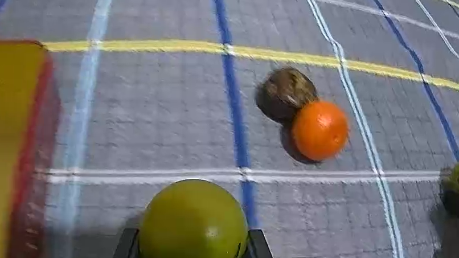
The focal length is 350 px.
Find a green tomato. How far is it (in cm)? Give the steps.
Pixel: (194, 225)
Edges: (144, 214), (240, 256)
Apparent span = √((240 - 144)² + (256 - 214)²) = 105 px
Actual span ≈ 3.3 cm
Depth = focal length × actual span / apparent span = 350 × 3.3 / 105 = 11.0 cm
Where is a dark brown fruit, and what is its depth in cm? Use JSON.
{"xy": [286, 91], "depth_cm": 22.2}
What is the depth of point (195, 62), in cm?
25.6
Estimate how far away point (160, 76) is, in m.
0.24
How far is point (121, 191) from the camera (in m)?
0.20
